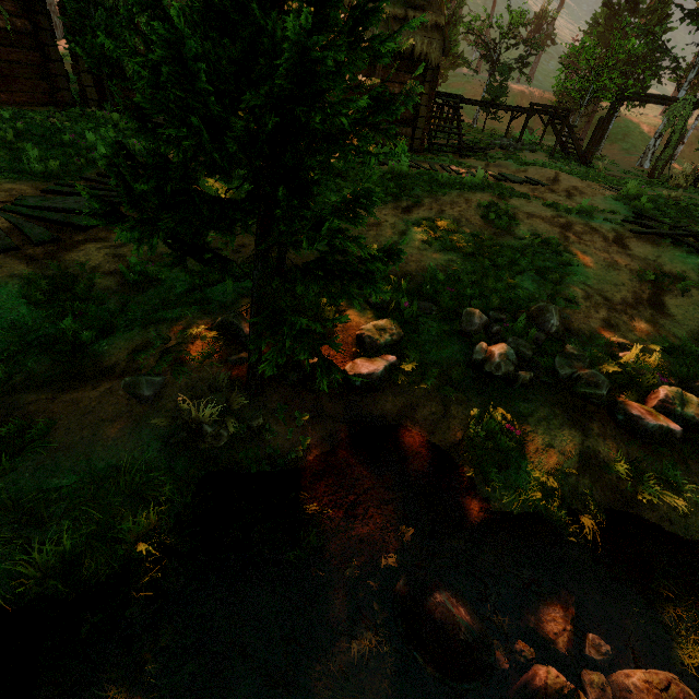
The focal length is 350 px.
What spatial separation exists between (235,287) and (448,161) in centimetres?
1212

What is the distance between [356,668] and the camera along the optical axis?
2496 millimetres

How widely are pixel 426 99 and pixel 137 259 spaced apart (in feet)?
44.6

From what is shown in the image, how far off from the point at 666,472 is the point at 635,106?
35.0m

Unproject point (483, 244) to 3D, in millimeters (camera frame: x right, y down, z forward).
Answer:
(2512, -1979, 6562)

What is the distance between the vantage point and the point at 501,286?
17.1 feet

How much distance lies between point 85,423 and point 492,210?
800 centimetres

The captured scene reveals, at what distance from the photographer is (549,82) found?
52250 millimetres

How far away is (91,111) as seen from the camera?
1112cm

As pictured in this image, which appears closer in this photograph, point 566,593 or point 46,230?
point 566,593

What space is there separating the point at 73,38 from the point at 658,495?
16.7 m

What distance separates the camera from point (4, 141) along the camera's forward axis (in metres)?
7.96

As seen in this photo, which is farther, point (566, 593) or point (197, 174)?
point (566, 593)

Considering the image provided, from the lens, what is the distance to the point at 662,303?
213 inches

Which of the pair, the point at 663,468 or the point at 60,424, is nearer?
the point at 60,424

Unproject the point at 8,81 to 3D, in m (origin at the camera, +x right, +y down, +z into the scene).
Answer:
(-10.24, -8.04, 10.48)

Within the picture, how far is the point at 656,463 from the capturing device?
343 cm

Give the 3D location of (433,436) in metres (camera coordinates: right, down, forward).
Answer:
(0.86, 0.90, 3.61)

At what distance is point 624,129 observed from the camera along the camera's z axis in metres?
35.8

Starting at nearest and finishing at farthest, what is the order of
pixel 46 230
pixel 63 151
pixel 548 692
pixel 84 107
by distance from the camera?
pixel 548 692
pixel 46 230
pixel 63 151
pixel 84 107

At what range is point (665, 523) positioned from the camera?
3146mm

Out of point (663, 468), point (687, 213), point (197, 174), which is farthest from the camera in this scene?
point (687, 213)

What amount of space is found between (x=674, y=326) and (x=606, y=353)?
1602 millimetres
